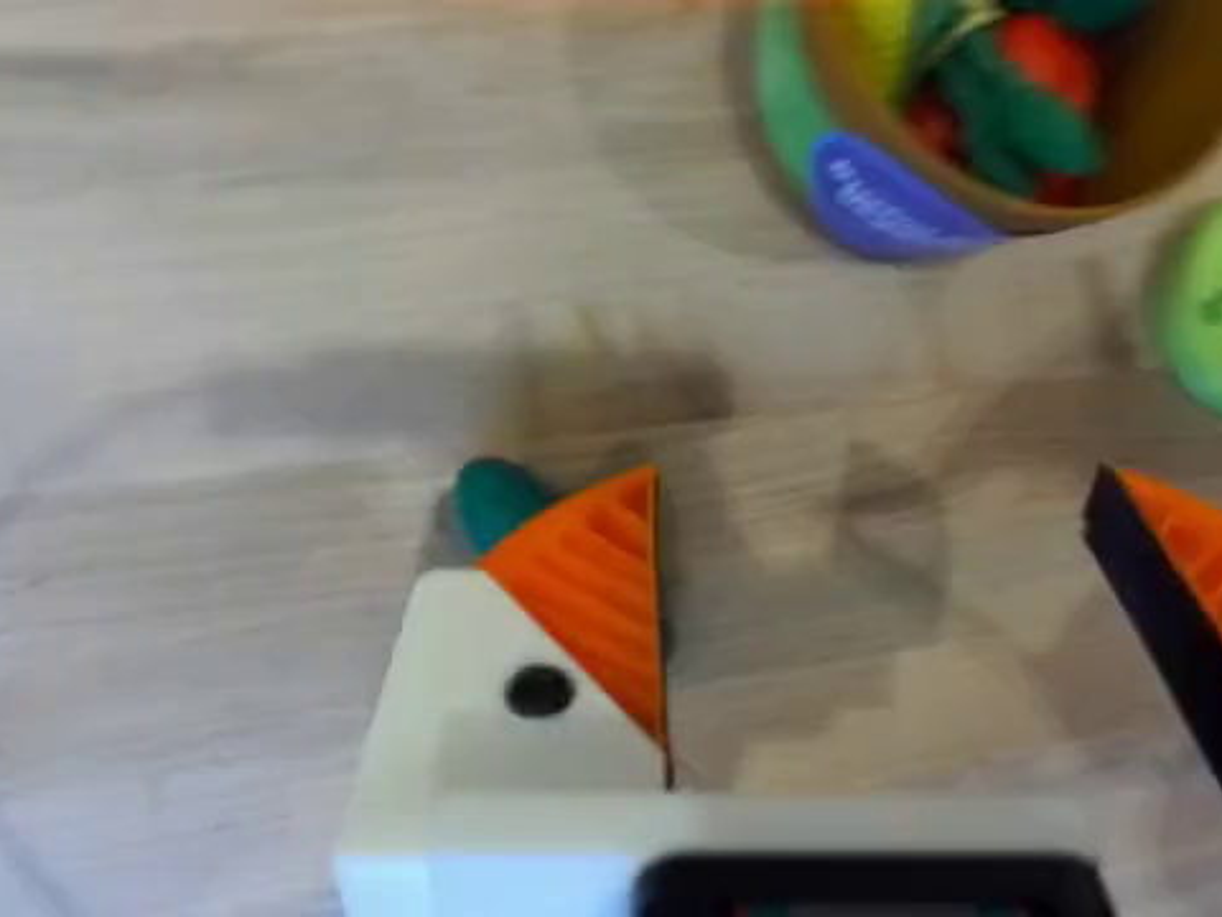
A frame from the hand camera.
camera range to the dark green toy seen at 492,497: 28.2 cm.
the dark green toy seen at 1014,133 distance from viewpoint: 25.6 cm.
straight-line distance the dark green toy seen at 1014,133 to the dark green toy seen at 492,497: 18.2 cm.
